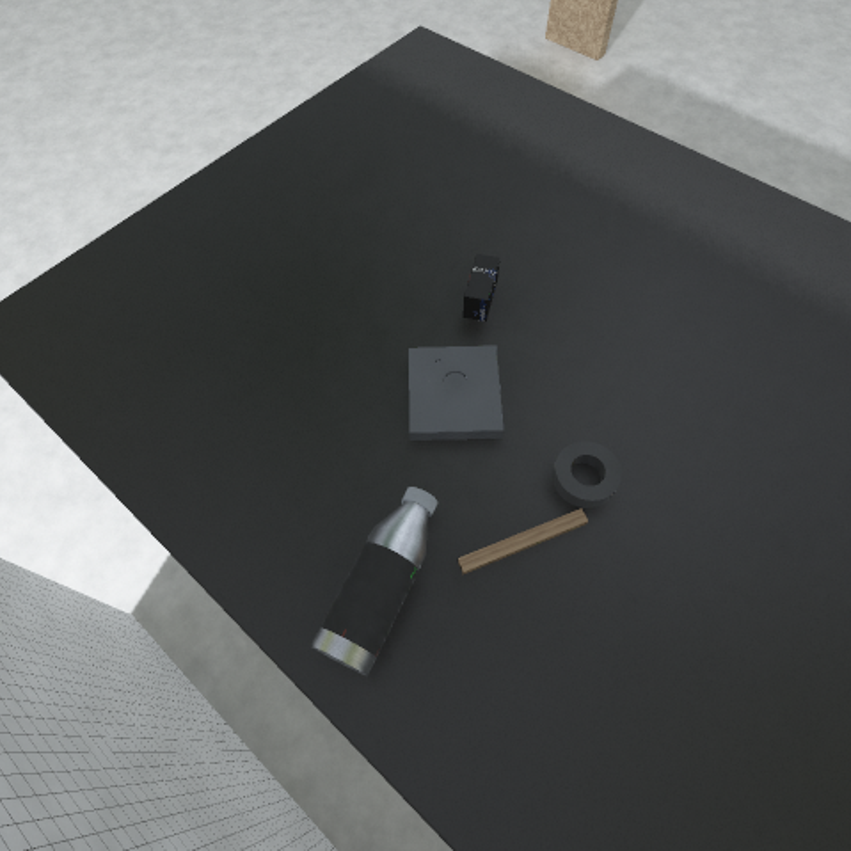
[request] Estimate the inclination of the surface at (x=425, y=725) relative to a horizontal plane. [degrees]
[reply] 0 deg.
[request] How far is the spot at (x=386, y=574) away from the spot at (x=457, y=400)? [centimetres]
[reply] 20cm.
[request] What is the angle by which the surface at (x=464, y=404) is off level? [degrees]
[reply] 0 deg.
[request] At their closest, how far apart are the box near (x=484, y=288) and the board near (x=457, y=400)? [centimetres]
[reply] 4cm.
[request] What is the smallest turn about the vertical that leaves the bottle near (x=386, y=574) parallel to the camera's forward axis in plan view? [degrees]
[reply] 28 deg.
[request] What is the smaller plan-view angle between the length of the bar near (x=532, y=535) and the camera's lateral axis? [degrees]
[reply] 22 deg.
